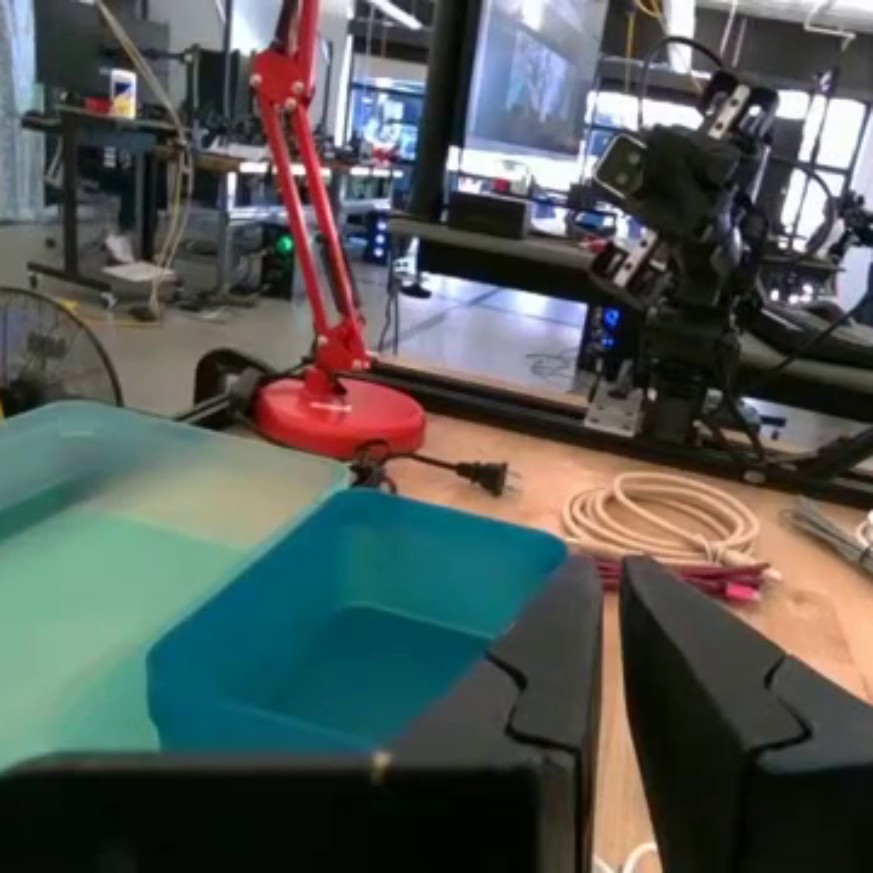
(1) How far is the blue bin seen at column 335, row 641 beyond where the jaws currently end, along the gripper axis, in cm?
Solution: 24.1 centimetres
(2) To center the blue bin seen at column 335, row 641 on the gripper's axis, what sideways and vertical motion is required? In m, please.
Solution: 0.110 metres to the left / 0.173 metres down
